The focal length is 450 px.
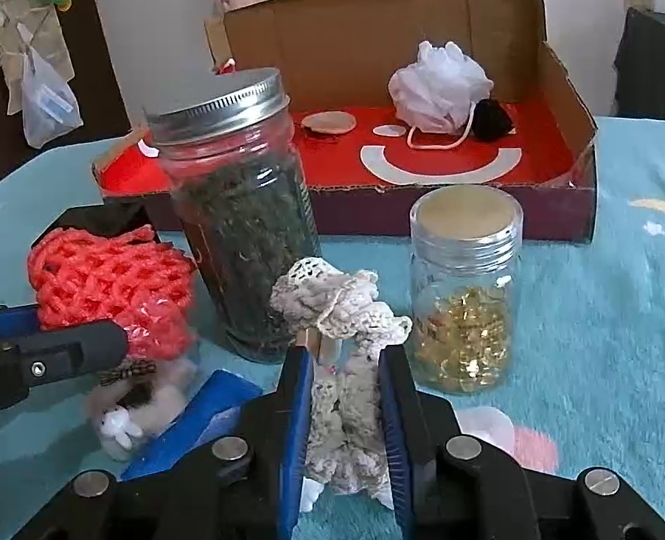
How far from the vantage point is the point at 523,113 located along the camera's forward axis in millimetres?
409

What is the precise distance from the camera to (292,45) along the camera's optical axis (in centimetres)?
47.0

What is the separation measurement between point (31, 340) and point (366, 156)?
303 millimetres

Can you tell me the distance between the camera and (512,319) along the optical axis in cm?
17.4

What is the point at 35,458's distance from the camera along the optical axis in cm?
18.2

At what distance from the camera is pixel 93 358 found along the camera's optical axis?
5.88 inches

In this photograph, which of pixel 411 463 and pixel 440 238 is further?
pixel 440 238

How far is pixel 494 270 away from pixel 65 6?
1.74 m

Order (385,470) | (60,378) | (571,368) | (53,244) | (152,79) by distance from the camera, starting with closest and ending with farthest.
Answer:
(385,470) → (60,378) → (53,244) → (571,368) → (152,79)

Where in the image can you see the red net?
[110,283]

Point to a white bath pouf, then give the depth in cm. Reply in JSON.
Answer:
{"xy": [439, 84], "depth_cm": 36.6}

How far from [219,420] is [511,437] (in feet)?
0.37

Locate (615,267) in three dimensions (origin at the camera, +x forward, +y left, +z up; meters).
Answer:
(0.222, -0.160, -0.001)

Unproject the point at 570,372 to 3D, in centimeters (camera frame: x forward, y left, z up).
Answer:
(17.8, -10.4, -4.6)

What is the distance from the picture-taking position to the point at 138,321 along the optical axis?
0.17 m

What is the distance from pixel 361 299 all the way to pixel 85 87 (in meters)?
1.78

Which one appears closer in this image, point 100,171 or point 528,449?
point 528,449

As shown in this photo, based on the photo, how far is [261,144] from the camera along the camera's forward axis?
0.16 m

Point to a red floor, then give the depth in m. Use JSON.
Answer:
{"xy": [537, 142], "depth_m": 0.346}

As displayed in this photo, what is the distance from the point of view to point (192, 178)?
0.16 m
